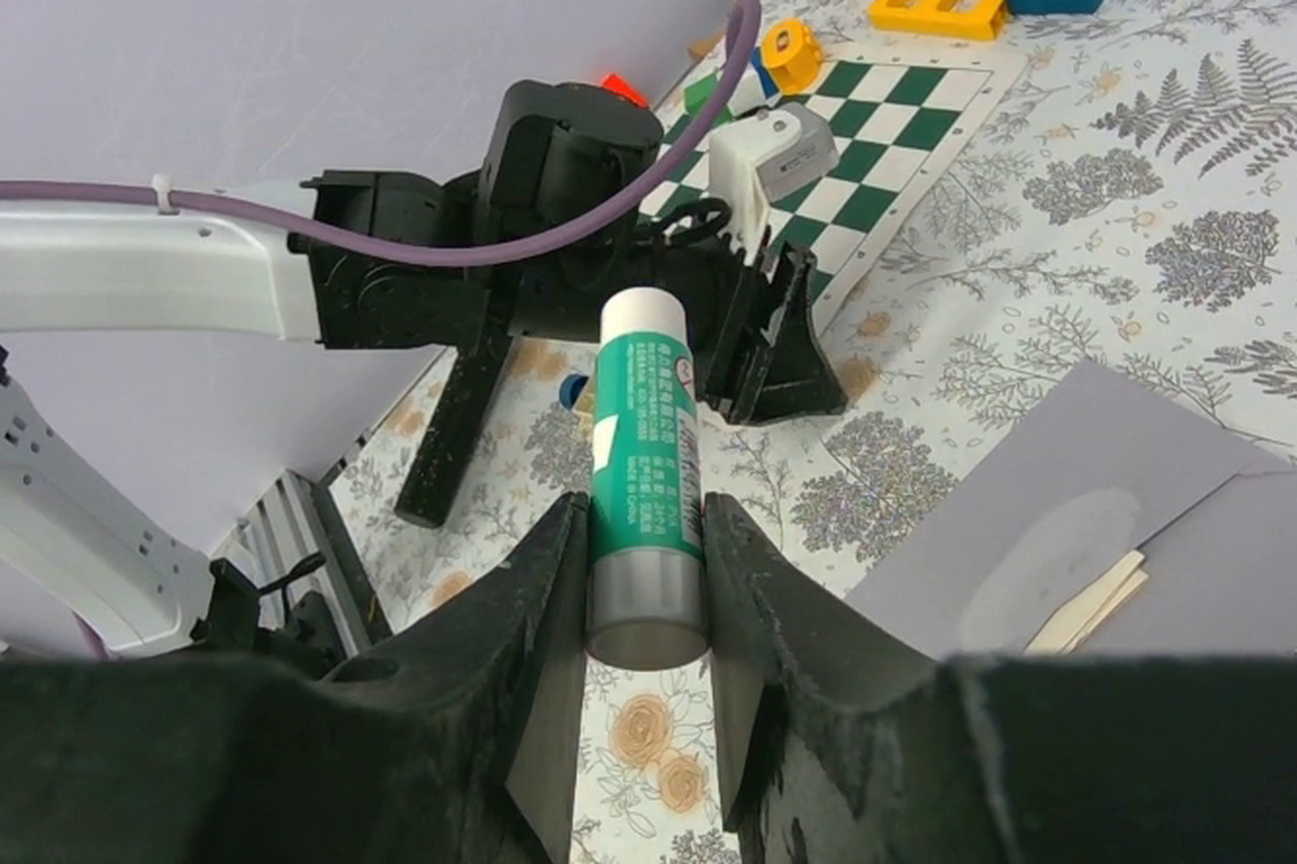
Q: Can I get the width of the white-capped glue stick? Round it.
A: ~0.02 meters.
Q: Which one is closer to the lens, the envelope or the white-capped glue stick, in this image?
A: The white-capped glue stick.
Q: What is the true 3D distance from the white-capped glue stick at (647, 622) to the envelope at (1115, 476)? Round it.
A: ~0.34 meters.
